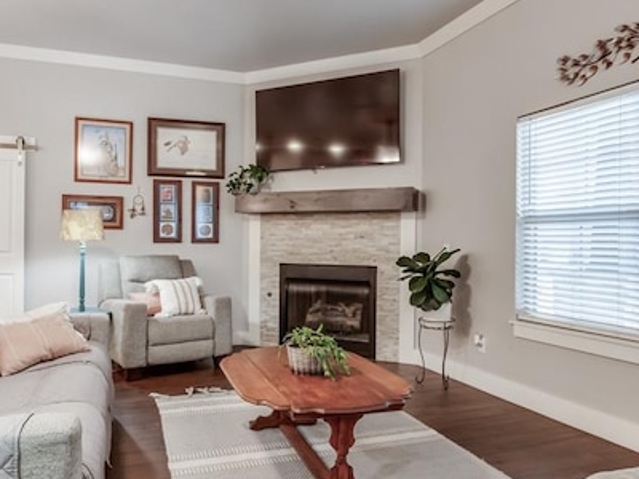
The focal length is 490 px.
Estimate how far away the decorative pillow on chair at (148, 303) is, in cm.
425.8
